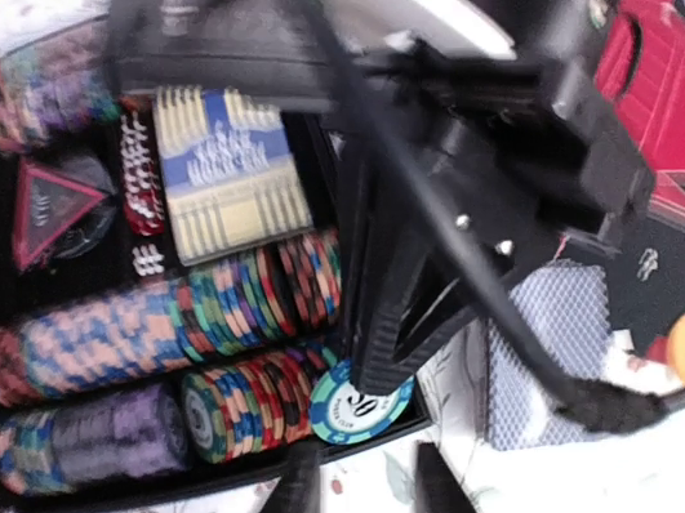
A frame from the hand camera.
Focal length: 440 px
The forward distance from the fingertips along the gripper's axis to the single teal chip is 4cm.
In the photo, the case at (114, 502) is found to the left of the gripper.
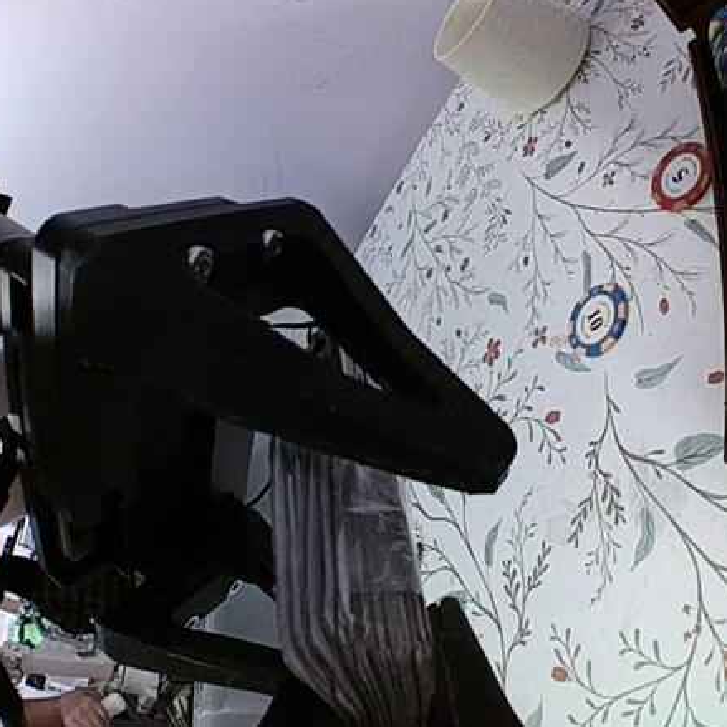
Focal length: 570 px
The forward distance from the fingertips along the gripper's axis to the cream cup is 34cm.
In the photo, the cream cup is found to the right of the gripper.
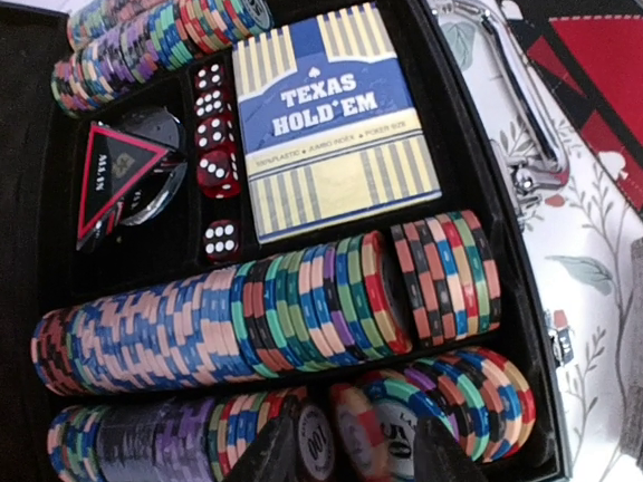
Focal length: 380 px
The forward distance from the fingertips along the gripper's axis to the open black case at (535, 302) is 2cm.
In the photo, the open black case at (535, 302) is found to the right of the gripper.
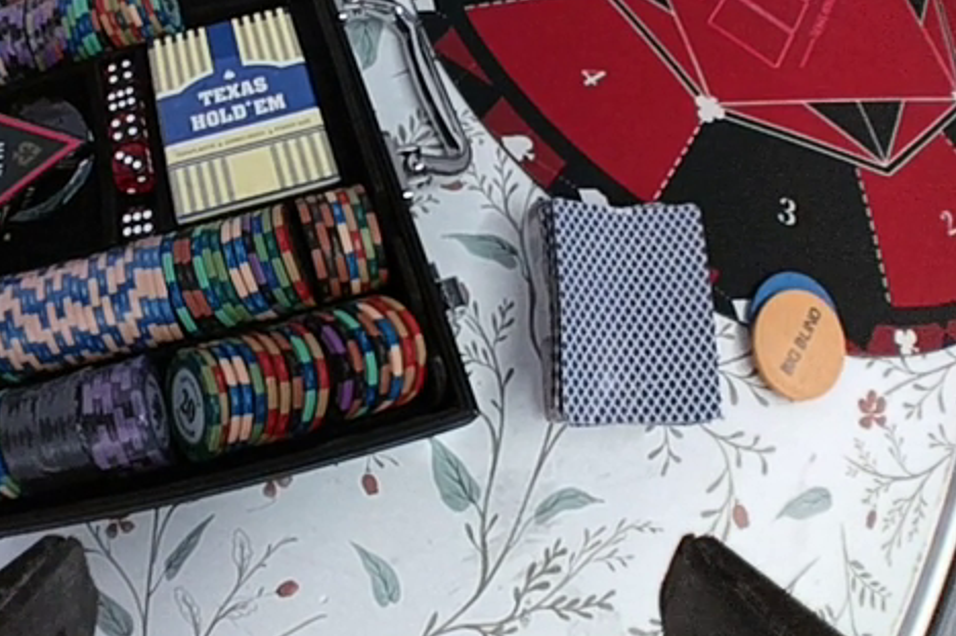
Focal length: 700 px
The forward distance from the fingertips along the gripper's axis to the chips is 13cm.
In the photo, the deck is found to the right of the gripper.
